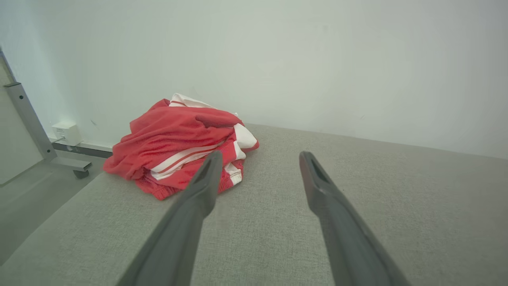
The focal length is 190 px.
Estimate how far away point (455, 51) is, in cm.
51.3
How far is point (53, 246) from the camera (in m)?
0.215
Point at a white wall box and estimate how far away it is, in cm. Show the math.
Location: (66, 133)
Edges: (61, 121), (72, 145)
Span in the image = sqrt((72 - 61)**2 + (145 - 121)**2) = 26 px
True span ~ 11.1 cm
Distance from the camera = focal length * true span / span in the image = 190 * 11.1 / 26 = 81.1 cm
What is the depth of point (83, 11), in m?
0.583
